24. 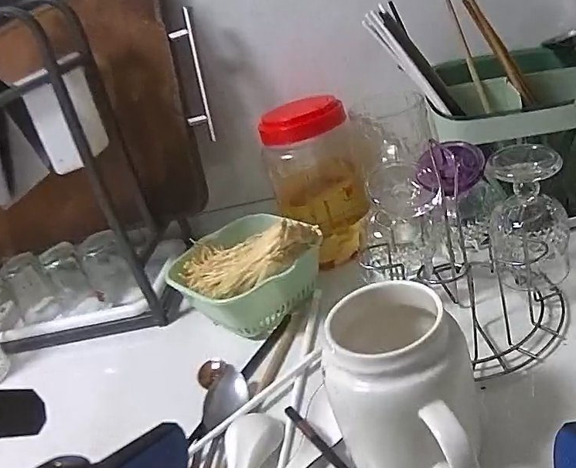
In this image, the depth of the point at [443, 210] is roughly 17.4 inches.
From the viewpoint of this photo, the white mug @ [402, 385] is 11.2 inches away.
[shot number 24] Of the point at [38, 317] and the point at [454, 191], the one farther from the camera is the point at [38, 317].
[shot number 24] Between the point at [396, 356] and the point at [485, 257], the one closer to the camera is the point at [396, 356].
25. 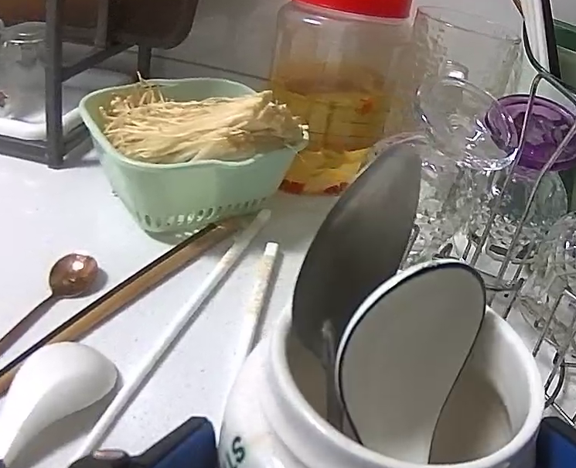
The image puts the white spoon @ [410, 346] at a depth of 4.8 inches.
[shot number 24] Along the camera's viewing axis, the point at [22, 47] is 24.1 inches out.
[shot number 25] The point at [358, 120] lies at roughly 16.6 inches from the camera.
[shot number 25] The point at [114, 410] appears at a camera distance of 9.7 inches.
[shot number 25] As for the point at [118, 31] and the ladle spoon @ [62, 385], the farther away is the point at [118, 31].
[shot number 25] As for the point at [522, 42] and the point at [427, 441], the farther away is the point at [522, 42].
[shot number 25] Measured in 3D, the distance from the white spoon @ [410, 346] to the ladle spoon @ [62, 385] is 6.8 inches.
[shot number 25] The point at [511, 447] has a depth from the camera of 3.9 inches.
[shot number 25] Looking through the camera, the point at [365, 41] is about 15.5 inches away.
